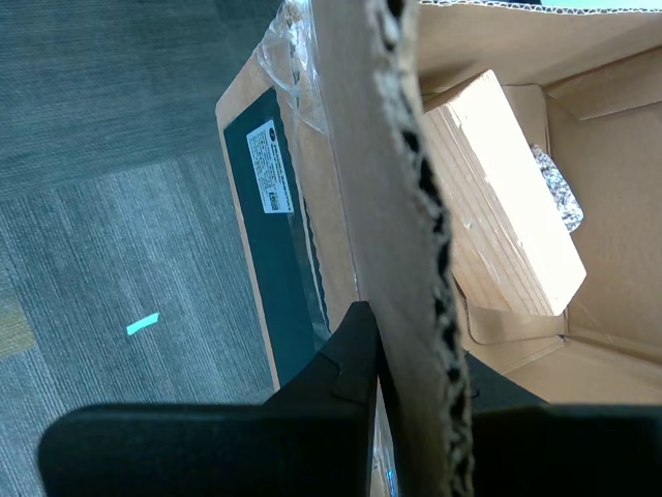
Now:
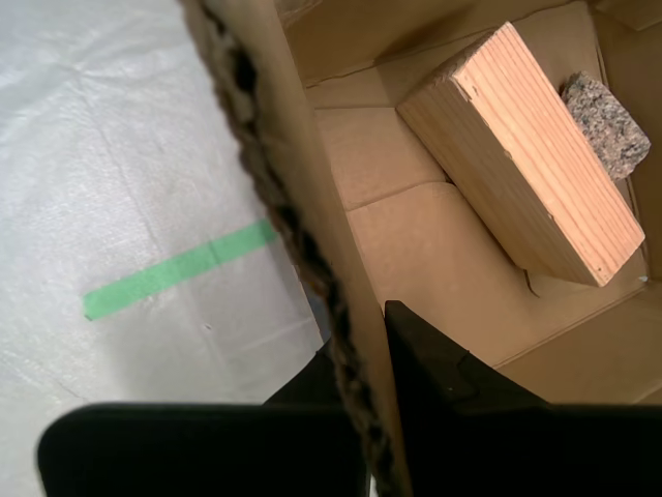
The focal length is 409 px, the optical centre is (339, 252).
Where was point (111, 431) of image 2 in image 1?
on the gripper
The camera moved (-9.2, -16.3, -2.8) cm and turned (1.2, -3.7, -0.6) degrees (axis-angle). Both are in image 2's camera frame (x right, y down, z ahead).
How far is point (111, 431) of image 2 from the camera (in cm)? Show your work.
Same point in image 1: it moves with the camera, so can't triangulate
Estimated depth ≈ 3.5 cm
